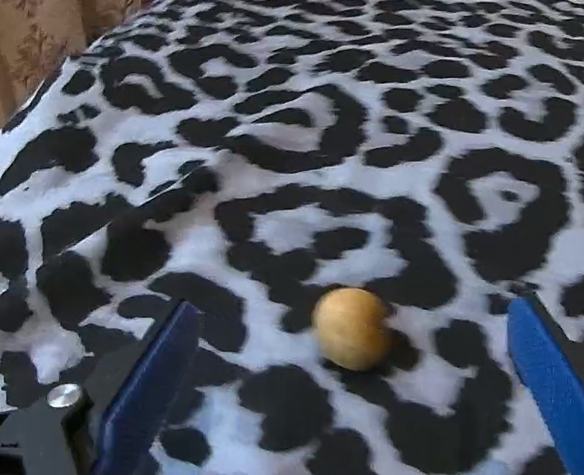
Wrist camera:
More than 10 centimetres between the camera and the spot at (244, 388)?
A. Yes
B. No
A. Yes
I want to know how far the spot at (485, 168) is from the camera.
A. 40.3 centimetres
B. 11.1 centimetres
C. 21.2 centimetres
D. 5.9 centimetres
C. 21.2 centimetres
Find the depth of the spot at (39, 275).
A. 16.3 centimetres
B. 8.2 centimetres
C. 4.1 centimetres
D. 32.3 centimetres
A. 16.3 centimetres
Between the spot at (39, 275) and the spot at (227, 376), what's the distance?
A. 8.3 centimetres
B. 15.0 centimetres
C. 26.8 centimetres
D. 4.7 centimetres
A. 8.3 centimetres
